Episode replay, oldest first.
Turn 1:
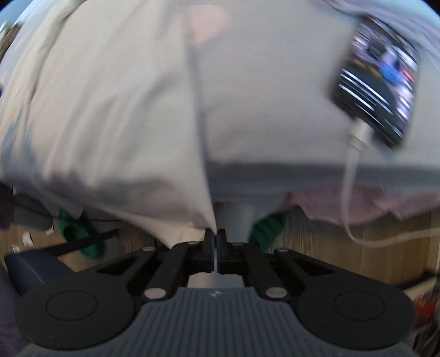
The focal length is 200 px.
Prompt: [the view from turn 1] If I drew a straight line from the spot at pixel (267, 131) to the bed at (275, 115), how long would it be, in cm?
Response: 1.3 cm.

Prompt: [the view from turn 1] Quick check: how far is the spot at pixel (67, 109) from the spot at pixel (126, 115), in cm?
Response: 7.6 cm.

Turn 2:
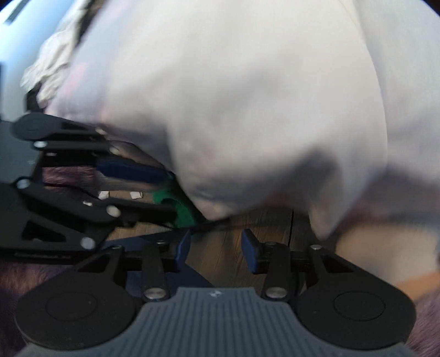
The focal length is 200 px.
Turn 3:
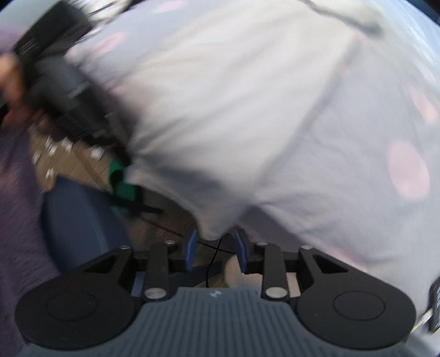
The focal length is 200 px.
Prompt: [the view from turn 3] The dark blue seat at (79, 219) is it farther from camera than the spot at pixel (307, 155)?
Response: Yes.

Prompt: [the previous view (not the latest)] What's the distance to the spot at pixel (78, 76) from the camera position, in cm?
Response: 22.1 cm.

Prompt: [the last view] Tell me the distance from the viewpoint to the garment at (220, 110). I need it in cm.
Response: 20.3 cm.

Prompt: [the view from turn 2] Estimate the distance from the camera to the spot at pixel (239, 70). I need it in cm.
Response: 9.6 cm.

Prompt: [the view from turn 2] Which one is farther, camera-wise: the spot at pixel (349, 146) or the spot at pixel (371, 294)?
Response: The spot at pixel (349, 146).

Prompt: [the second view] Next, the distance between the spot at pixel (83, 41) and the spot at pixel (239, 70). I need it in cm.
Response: 41.2 cm.

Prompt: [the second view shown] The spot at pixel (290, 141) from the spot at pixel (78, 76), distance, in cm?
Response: 30.1 cm.

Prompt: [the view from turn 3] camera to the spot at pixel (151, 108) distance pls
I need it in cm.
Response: 22.6 cm.

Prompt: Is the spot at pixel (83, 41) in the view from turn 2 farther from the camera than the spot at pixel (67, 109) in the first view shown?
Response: Yes.

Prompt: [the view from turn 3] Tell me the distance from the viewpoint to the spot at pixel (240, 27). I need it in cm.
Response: 25.2 cm.

